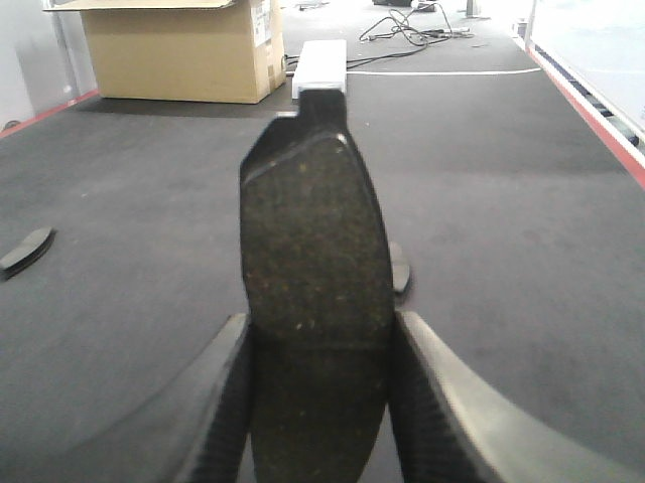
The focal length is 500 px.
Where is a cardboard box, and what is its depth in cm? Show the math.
Location: (155, 49)
Edges: (91, 51), (283, 51)
Apparent size = 283 - 91 = 192 px
Physical size ≈ 50.2 cm
Depth = focal length · physical size / apparent size = 500 · 50.2 / 192 = 130.7 cm
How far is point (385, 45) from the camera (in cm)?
192.0
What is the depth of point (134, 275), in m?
0.624
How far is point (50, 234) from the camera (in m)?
0.709
